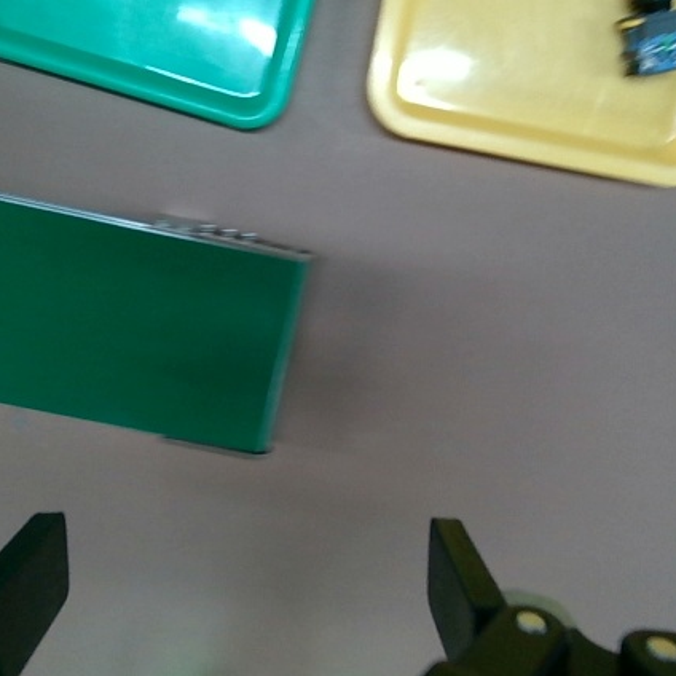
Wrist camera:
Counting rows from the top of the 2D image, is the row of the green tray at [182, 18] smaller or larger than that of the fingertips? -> smaller
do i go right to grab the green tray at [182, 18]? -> no
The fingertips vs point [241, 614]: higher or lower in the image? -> higher
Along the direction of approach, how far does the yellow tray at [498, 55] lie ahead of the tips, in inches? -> roughly 12.3 inches
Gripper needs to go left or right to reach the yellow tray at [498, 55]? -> right
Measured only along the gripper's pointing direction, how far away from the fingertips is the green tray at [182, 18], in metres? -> roughly 0.313 metres
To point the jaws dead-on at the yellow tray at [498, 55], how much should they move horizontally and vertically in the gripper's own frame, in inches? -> 6.4 inches right and 8.3 inches up
